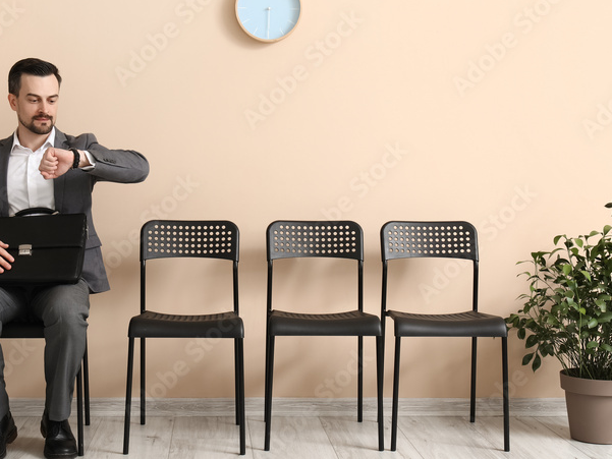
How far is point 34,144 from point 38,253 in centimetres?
50

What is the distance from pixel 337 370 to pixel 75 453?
1229 mm

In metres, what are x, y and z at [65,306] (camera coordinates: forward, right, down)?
(2.27, -0.86, 0.28)

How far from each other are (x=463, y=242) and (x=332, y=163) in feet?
2.21

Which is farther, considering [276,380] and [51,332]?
[276,380]

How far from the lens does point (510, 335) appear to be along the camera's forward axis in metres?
3.15

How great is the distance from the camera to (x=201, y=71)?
2.90 m

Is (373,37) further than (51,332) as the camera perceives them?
Yes

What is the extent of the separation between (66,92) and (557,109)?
2218mm

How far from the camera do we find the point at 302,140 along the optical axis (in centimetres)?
297

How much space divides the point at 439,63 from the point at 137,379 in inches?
77.8

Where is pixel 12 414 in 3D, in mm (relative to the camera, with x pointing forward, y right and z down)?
(2768, -1296, 822)

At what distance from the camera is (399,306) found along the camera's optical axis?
3.08m

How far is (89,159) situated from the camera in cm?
235

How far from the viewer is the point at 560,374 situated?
286 centimetres

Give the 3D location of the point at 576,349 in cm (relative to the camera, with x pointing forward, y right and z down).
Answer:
(280, 109, 49)

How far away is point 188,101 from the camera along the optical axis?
114 inches

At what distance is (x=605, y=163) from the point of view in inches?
124

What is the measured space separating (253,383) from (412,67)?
1605mm

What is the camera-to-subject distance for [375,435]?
2.71 metres

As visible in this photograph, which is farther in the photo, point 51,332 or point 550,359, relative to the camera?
point 550,359
